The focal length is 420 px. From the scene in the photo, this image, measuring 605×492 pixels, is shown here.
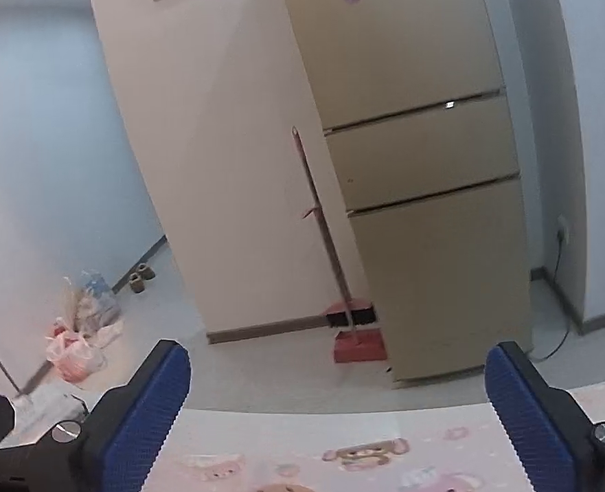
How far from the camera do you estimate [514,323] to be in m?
1.27

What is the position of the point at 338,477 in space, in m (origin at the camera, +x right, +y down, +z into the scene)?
(0.036, 0.259, 0.419)

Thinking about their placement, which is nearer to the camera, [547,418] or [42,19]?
[547,418]

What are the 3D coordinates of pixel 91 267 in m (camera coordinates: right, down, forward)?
(-1.582, 0.172, 2.883)

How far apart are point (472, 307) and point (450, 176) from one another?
444mm

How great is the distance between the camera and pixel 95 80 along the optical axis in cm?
313.4

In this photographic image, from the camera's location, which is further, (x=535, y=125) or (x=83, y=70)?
(x=83, y=70)

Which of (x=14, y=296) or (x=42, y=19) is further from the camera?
(x=42, y=19)

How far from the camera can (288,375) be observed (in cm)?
170.7

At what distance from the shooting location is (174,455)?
20.21 inches

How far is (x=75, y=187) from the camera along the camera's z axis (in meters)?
2.83

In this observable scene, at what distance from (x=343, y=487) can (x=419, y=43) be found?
1.00 meters

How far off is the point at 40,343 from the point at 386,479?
2558mm

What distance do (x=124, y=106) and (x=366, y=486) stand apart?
1.77 m

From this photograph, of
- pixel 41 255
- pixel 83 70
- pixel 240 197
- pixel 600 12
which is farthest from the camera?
pixel 83 70

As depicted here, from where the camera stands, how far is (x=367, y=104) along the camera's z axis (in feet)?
3.49

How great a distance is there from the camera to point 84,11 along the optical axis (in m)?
2.98

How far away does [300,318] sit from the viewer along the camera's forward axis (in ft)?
6.30

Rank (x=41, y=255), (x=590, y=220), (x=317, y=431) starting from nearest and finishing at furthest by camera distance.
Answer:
(x=317, y=431)
(x=590, y=220)
(x=41, y=255)

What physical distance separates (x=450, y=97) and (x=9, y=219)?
2540mm

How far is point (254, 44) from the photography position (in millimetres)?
1480

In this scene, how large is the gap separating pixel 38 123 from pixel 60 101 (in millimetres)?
331

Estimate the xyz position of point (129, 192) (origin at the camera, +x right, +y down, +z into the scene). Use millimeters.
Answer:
(-1531, -453, 3485)
